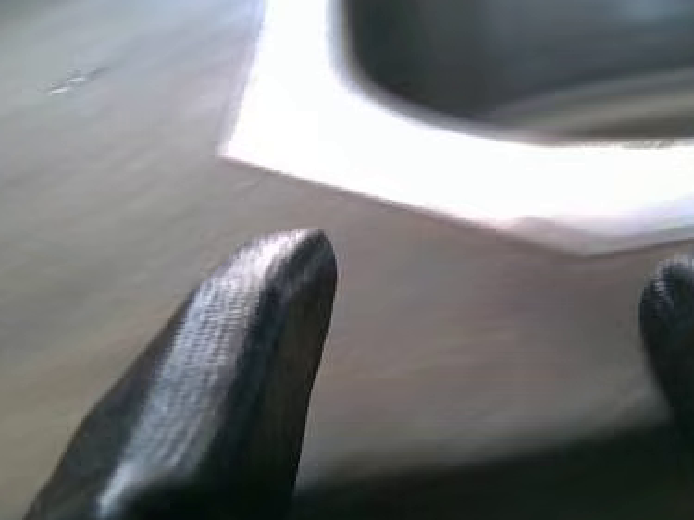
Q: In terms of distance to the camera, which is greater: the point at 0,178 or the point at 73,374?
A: My answer is the point at 0,178.
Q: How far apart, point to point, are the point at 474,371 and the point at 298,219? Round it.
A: I'd say 6 centimetres.
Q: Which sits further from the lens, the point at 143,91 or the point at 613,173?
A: Probably the point at 143,91.
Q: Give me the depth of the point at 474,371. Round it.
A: It's 11 centimetres away.
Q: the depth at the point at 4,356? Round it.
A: Around 15 centimetres.
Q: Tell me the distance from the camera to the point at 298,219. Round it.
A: It's about 17 centimetres away.
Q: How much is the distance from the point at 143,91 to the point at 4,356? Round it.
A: approx 14 centimetres
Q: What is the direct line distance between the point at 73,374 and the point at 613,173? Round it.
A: Looks like 11 centimetres.
